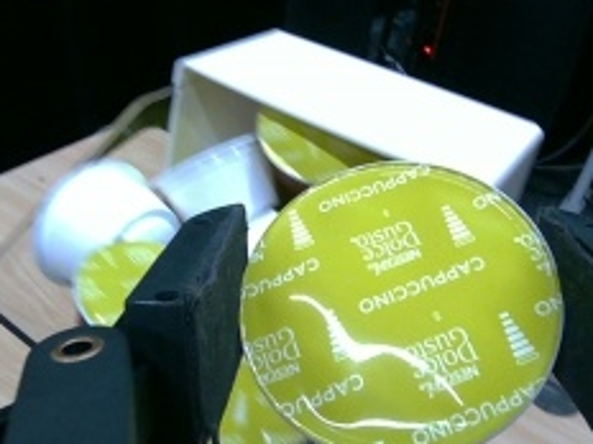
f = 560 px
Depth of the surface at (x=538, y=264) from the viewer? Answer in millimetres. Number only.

89

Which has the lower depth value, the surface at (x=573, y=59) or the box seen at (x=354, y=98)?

box seen at (x=354, y=98)

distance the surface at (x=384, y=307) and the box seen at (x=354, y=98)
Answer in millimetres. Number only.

144

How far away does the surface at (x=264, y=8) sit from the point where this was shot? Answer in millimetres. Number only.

1509

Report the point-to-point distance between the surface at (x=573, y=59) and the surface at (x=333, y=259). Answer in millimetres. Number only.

1554

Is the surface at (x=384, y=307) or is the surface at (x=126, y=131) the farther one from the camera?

surface at (x=126, y=131)

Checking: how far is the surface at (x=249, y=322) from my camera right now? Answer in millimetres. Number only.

96

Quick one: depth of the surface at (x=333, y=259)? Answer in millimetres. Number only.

94

